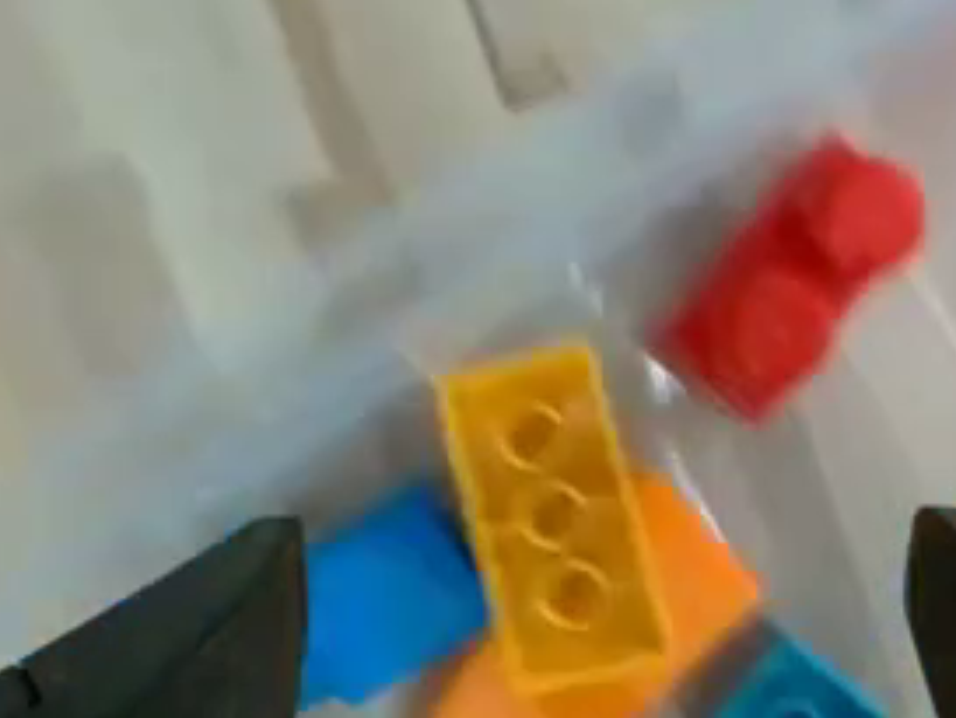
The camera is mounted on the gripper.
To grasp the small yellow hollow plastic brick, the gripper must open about 3.4 centimetres.
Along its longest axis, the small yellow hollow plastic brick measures 6.6 centimetres.
